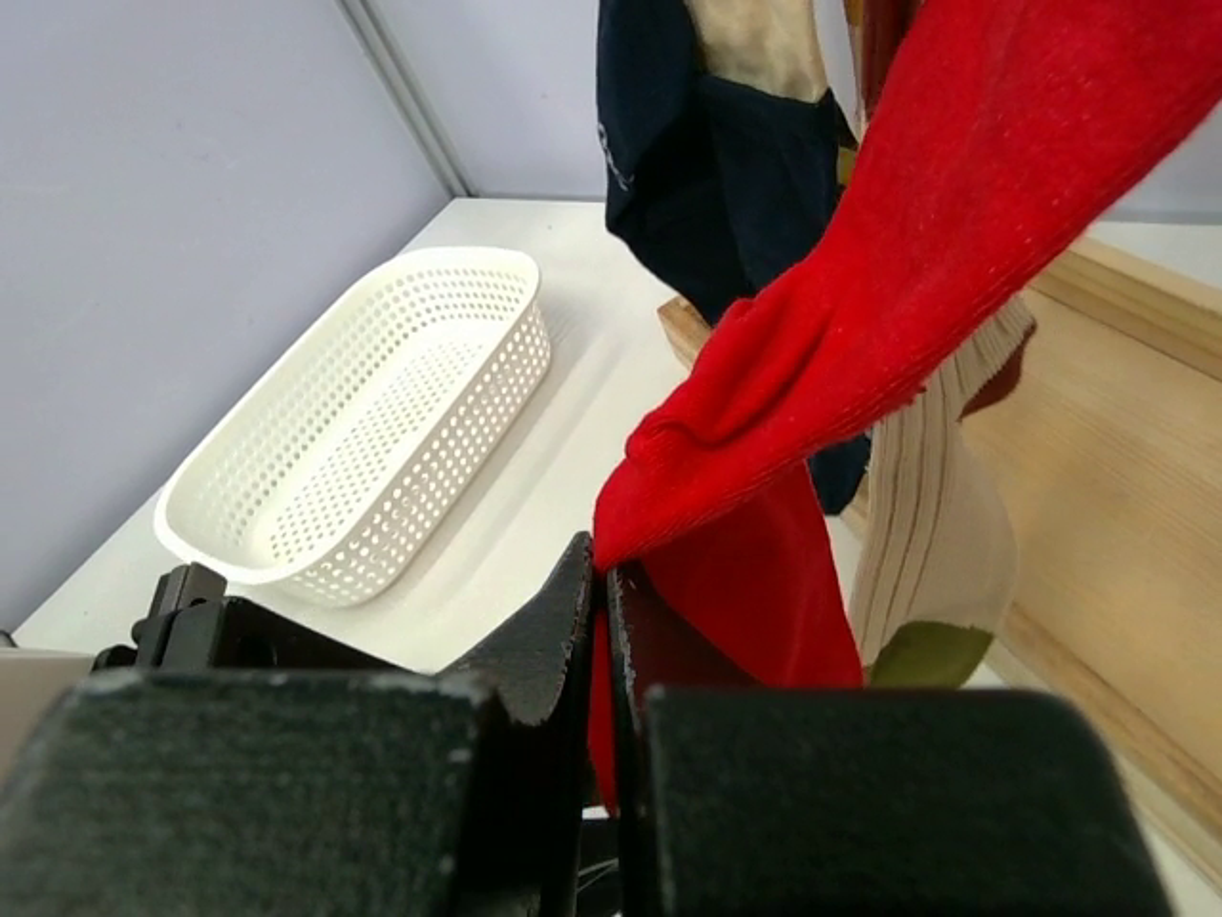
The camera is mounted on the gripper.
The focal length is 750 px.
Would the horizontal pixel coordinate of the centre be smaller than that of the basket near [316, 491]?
no
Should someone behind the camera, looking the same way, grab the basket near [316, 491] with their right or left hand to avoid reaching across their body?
left
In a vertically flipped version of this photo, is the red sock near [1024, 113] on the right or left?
right
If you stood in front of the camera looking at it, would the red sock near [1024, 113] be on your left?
yes
